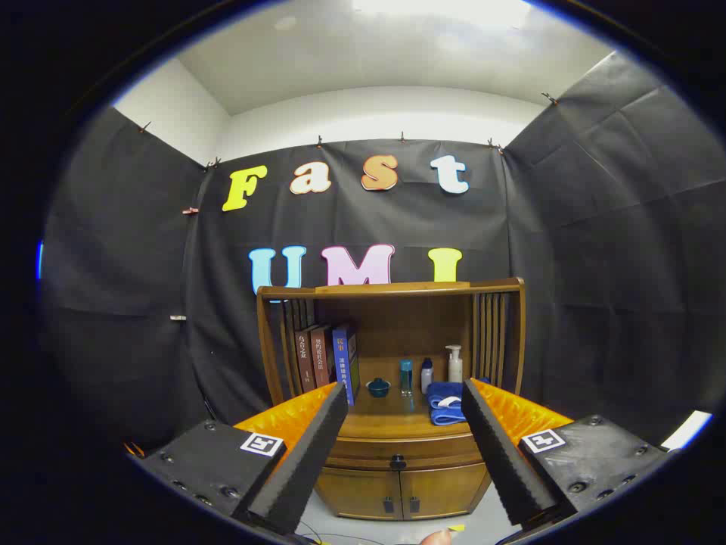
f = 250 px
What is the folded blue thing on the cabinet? It is a folded blue cloth that looks like a towel.
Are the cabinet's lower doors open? No, the lower doors are closed.
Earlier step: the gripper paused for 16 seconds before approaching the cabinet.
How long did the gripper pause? 16 seconds
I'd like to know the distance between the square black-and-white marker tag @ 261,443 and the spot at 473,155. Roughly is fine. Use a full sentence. The estimated distance from the spot at 473,155 to the square black-and-white marker tag @ 261,443 is 1.6 metres.
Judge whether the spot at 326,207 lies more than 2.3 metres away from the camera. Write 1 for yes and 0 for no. 0
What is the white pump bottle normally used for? Dispensing liquid, such as soap or lotion
